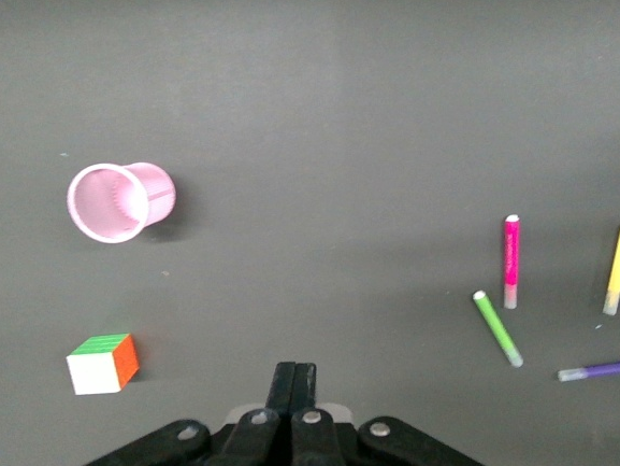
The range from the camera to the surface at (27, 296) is 24 inches.
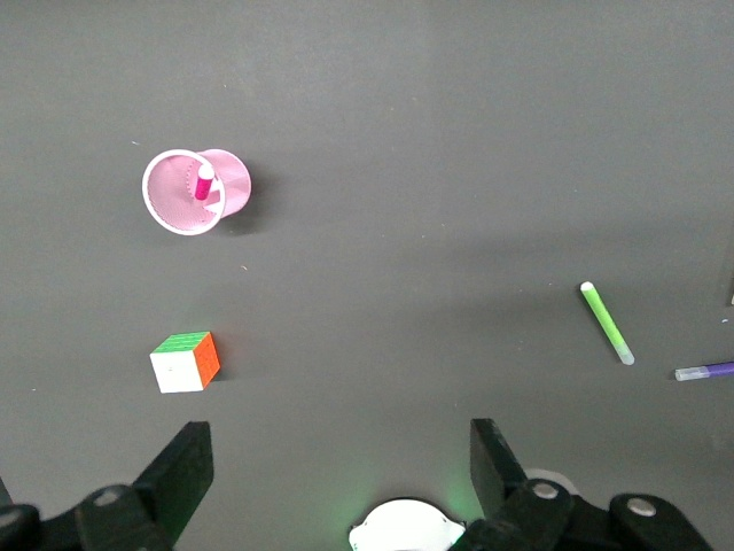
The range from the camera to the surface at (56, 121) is 22 inches.
